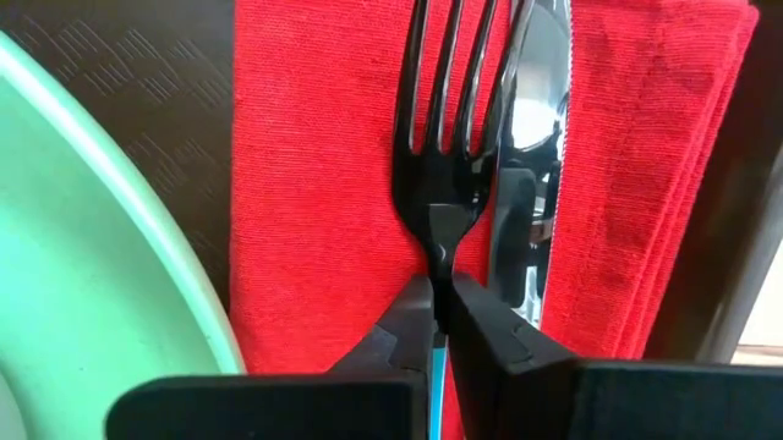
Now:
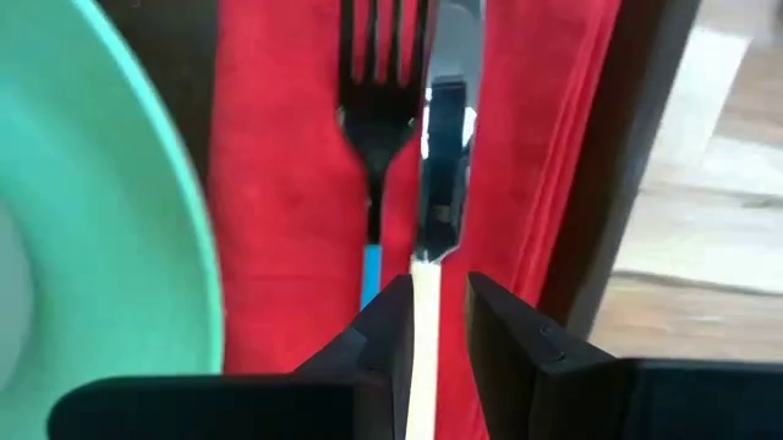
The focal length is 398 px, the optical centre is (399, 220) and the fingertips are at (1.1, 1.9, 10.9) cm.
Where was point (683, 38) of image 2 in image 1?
out of view
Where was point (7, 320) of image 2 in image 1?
out of view
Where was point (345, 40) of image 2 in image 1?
[404, 103]
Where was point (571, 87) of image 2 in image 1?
[689, 150]
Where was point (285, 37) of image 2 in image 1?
[320, 105]
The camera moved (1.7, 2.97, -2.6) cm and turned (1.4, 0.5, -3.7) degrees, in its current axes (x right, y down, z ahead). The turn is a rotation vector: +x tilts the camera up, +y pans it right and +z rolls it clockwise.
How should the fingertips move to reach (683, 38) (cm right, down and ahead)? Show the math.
In image 1: out of view, so can't triangulate
Estimated depth ≈ 11.6 cm
Right of the camera ≈ 8.4 cm
Down from the camera ≈ -5.4 cm
From the fingertips = (right, down, depth) - fingertips = (8.4, -5.4, 11.6) - (1.1, 1.9, 10.9) = (7.3, -7.3, 0.7) cm
Would the fingertips close on that exact spot? no
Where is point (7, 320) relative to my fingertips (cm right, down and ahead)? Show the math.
In image 1: out of view, so can't triangulate
Estimated depth ≈ 13.6 cm
Right of the camera = (x - centre x) · depth / focal length = (7 - 399) · 13.6 / 398 = -13.4 cm
Down from the camera = (y - centre y) · depth / focal length = (320 - 220) · 13.6 / 398 = 3.4 cm
From the fingertips = (right, down, depth) - fingertips = (-13.4, 3.4, 13.6) - (1.1, 1.9, 10.9) = (-14.5, 1.5, 2.7) cm
Would the fingertips close on that exact spot? no
